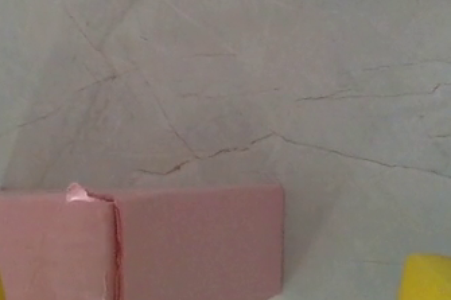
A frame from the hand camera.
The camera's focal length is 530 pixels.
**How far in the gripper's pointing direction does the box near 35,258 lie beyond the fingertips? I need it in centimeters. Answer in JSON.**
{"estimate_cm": 2.6}

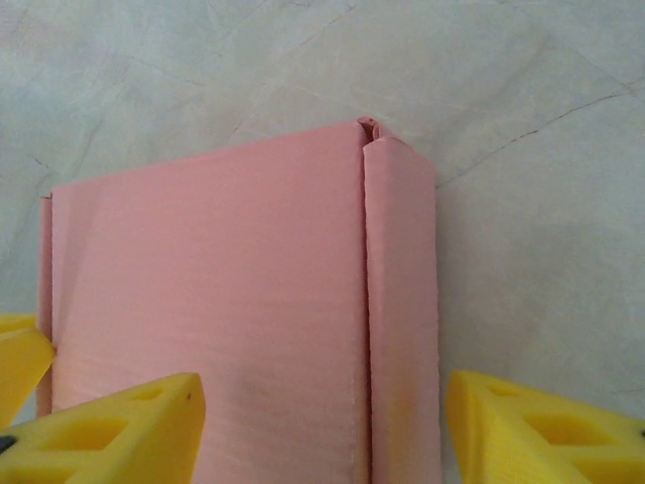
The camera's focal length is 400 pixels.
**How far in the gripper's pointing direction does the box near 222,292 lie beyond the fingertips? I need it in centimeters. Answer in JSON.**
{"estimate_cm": 2.5}

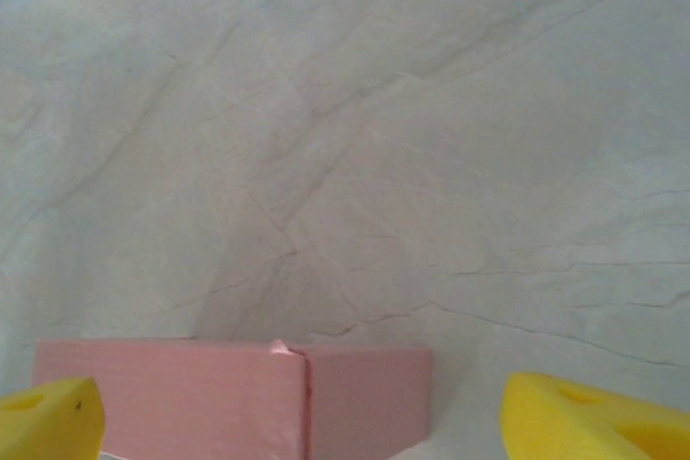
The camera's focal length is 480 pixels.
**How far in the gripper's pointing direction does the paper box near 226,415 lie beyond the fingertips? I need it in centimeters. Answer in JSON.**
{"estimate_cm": 4.0}

